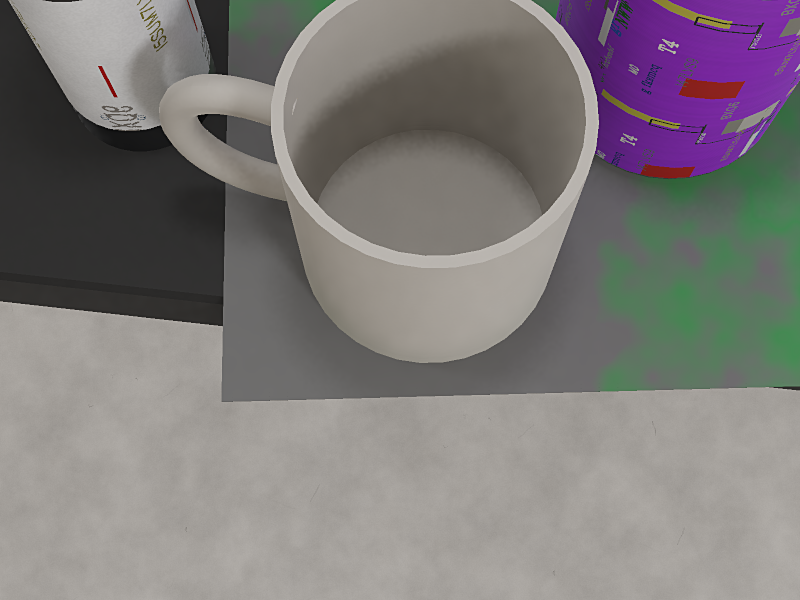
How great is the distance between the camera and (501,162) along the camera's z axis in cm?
35.9

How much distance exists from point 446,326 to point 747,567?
926 mm

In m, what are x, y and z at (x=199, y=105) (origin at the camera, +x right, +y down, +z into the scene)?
(-0.050, -0.049, 0.290)

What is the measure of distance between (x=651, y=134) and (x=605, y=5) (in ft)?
0.165

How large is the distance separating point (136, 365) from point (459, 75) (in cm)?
92.8

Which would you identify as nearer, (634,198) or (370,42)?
(370,42)

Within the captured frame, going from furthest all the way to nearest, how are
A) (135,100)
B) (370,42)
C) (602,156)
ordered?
(602,156) → (135,100) → (370,42)

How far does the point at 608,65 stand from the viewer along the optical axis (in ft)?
1.026

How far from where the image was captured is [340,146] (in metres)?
0.347

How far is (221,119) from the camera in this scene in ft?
1.210

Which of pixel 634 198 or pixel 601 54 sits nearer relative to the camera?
pixel 601 54

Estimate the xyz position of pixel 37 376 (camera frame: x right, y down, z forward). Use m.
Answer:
(-0.375, 0.079, 1.195)

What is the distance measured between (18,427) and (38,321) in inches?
4.46

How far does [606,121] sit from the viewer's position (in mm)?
337

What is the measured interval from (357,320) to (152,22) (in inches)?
3.82

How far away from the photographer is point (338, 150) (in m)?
0.348

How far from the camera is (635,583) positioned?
3.708ft

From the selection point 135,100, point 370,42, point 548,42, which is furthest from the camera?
point 135,100

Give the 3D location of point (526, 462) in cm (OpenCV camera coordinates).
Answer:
(12.8, 16.4, 116.6)

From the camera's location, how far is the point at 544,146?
326mm

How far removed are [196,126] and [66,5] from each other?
48 millimetres

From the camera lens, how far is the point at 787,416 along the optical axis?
117.9cm
